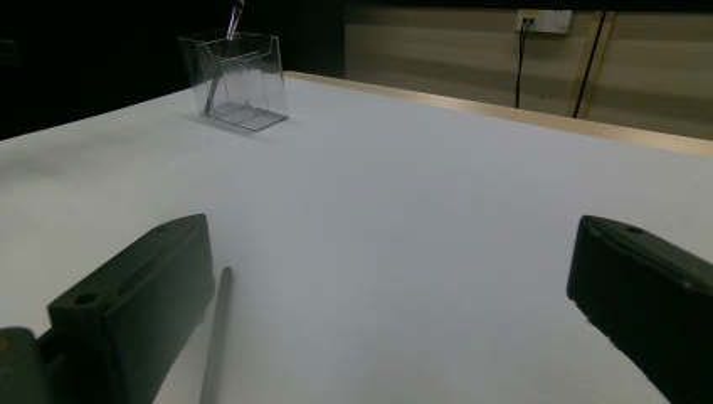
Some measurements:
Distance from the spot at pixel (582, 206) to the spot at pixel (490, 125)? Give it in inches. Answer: Around 6.7 inches
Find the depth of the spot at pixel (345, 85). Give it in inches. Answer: Around 26.4 inches
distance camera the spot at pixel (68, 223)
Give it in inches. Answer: Around 11.9 inches
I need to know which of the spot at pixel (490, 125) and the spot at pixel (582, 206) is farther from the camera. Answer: The spot at pixel (490, 125)
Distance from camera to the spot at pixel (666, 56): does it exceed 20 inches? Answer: Yep
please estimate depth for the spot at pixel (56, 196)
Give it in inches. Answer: Around 13.5 inches
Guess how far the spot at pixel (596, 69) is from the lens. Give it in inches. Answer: Around 49.3 inches
